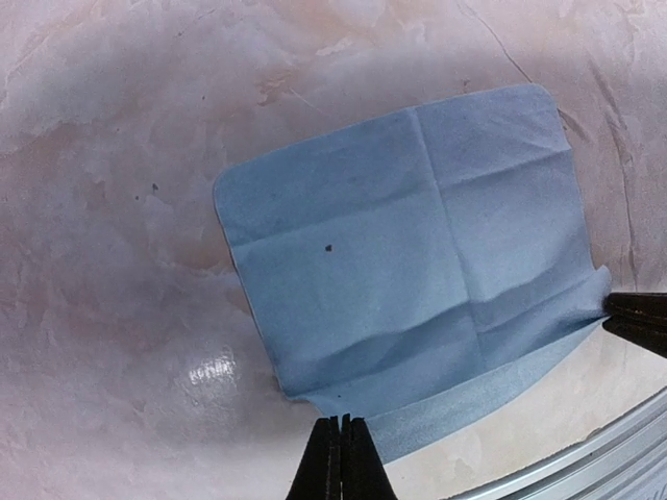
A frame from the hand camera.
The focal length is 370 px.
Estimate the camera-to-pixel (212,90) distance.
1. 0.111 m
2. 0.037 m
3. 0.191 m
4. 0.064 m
1
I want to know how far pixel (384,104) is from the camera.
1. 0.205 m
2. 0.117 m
2
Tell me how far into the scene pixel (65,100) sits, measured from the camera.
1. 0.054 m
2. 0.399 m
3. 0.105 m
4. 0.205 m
3
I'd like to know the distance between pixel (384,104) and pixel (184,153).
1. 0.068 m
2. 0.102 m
1
